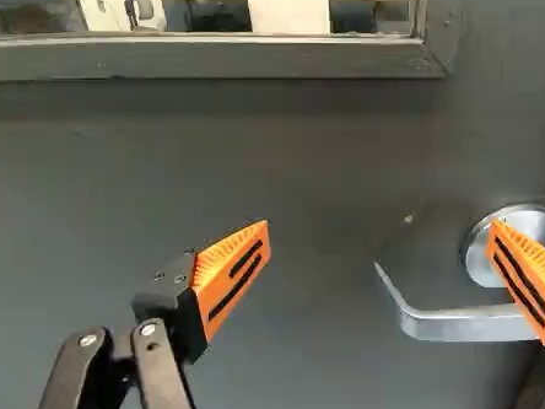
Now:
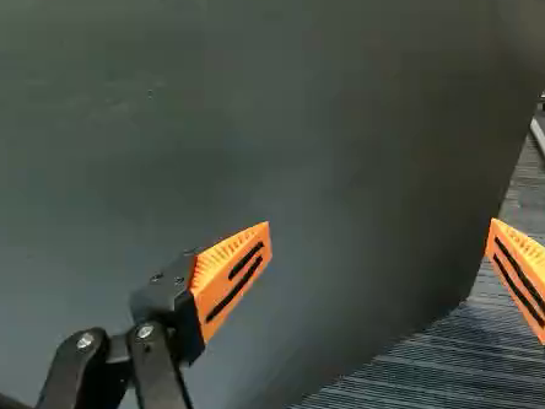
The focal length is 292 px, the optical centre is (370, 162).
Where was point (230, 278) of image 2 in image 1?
on the gripper
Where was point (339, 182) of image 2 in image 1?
hidden
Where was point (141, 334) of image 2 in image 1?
on the gripper
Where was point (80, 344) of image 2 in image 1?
on the gripper
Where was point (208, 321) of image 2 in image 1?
on the gripper
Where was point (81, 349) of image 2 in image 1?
on the gripper
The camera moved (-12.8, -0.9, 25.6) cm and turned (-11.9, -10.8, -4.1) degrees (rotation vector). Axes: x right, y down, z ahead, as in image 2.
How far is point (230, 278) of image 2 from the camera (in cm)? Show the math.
In image 1: it moves with the camera, so can't triangulate
Estimated depth ≈ 14.4 cm
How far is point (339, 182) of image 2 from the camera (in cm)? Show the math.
In image 1: hidden, so can't triangulate
Estimated depth ≈ 43.4 cm
